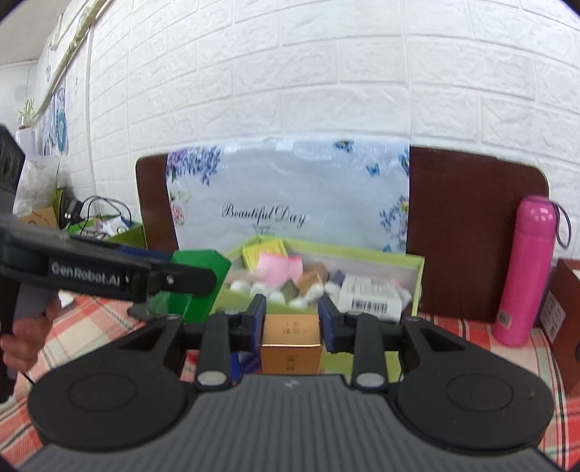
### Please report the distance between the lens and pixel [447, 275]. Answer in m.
Roughly 0.342 m.

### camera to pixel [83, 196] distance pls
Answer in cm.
Roughly 91.4 cm.

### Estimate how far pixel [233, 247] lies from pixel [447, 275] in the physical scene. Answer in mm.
Roughly 383 mm.

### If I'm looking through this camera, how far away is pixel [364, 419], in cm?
Roughly 4.3 cm.

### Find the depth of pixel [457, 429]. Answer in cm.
Roughly 3.4 cm.

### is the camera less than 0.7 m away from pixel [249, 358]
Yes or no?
Yes.

